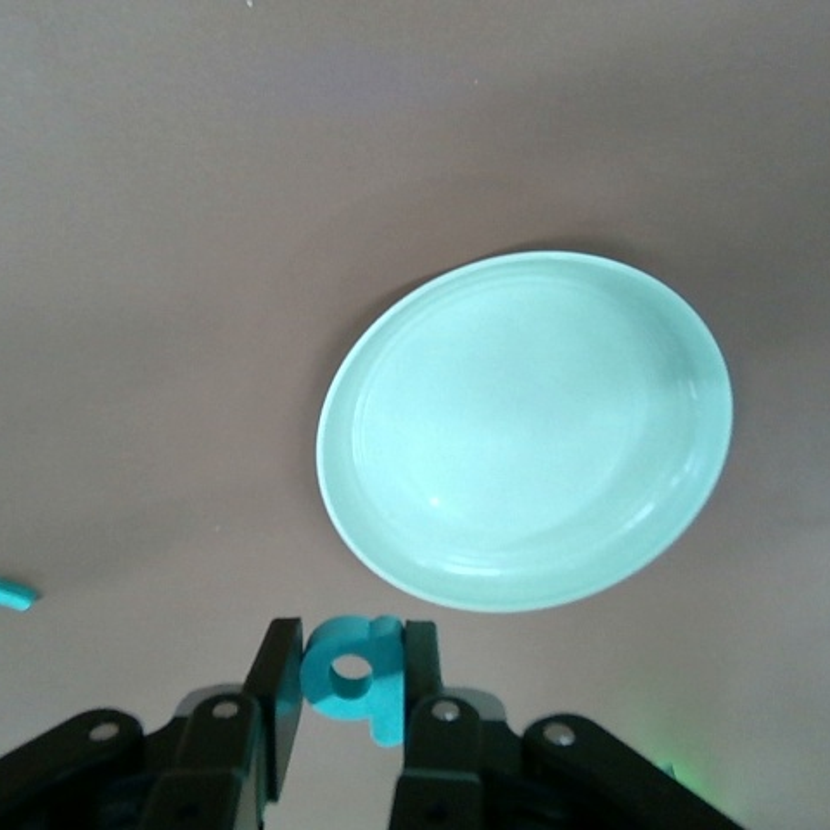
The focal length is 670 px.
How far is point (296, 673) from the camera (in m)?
0.148
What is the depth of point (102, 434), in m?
0.332
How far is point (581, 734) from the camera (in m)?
0.108
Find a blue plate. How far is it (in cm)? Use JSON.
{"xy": [524, 424], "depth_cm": 33.6}
